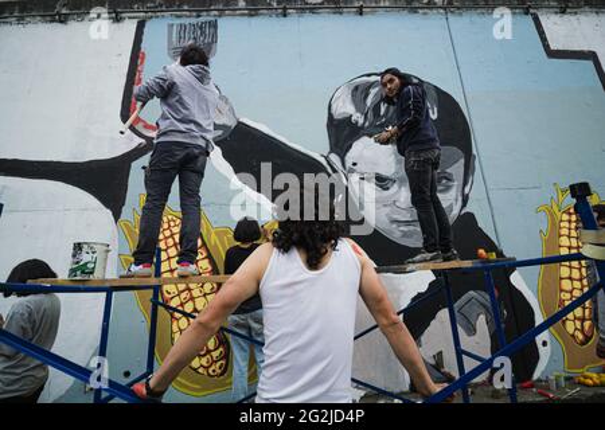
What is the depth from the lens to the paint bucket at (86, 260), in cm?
229.9
